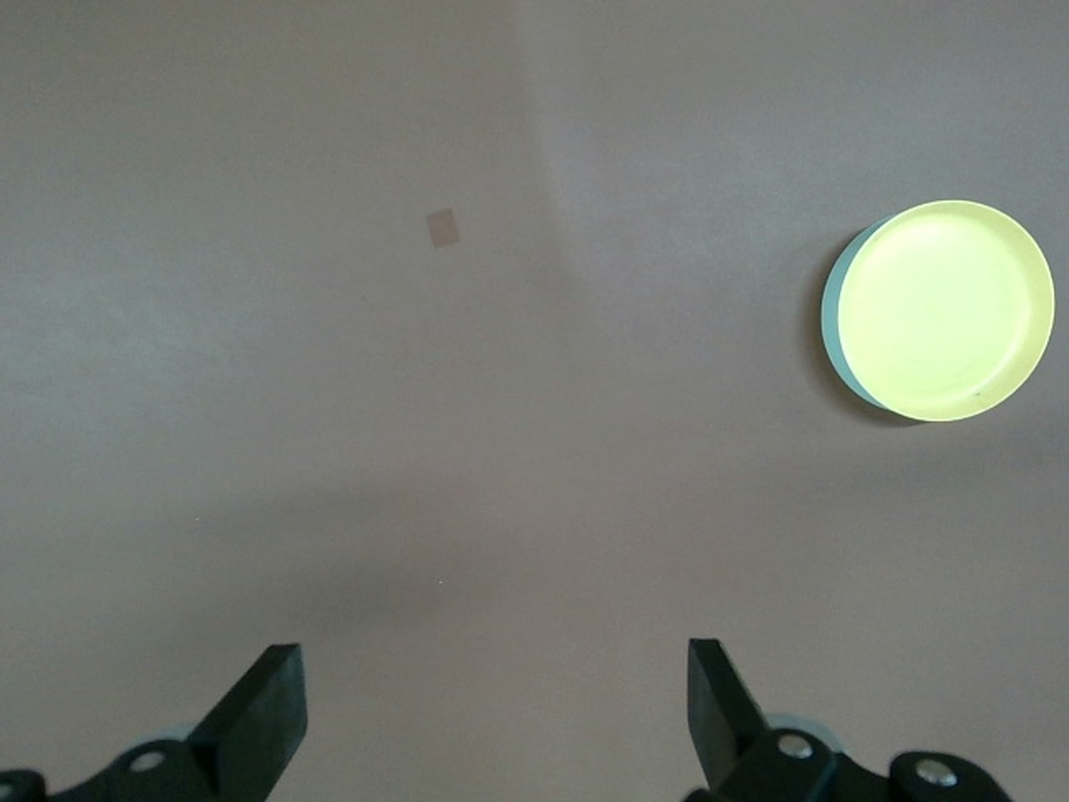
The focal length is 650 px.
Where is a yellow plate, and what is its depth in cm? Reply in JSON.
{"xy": [941, 301], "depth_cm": 56.4}
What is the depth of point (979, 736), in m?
0.618
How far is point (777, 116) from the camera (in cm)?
55.5
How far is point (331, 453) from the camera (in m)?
0.579
